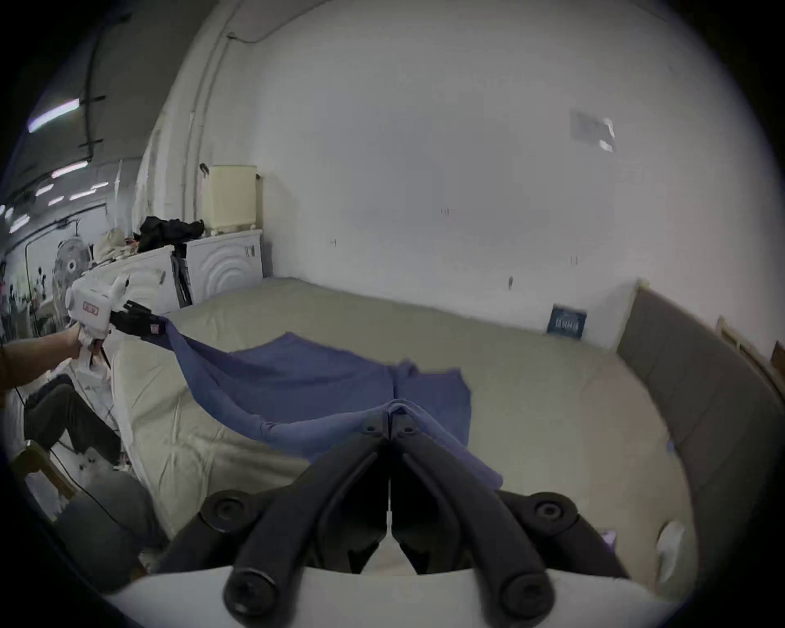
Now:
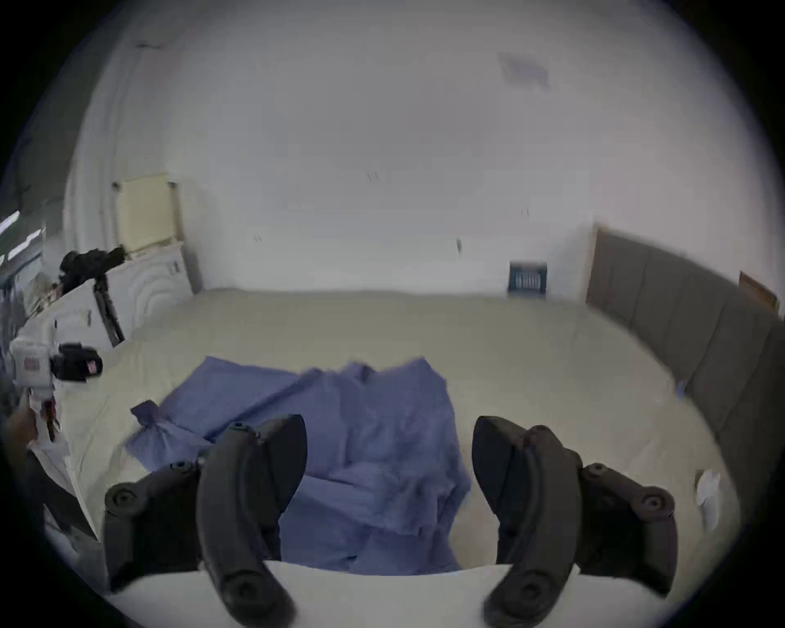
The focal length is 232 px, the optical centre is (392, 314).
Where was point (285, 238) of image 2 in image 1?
[358, 246]
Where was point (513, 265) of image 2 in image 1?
[556, 308]
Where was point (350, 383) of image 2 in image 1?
[401, 375]
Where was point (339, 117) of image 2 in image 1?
[419, 146]
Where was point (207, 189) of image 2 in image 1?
[290, 186]
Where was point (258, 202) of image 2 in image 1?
[338, 209]
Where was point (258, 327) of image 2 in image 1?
[324, 319]
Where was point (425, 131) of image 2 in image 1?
[494, 171]
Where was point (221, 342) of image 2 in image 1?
[291, 324]
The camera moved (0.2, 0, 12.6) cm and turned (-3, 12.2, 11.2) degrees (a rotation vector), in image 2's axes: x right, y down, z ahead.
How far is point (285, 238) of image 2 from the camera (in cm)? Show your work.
In image 1: (358, 246)
Lens distortion: too large to triangulate
Depth by eye ≈ 100.2 cm
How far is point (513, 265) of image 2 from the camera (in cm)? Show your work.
In image 1: (556, 308)
Lens distortion: too large to triangulate
Depth by eye ≈ 87.6 cm
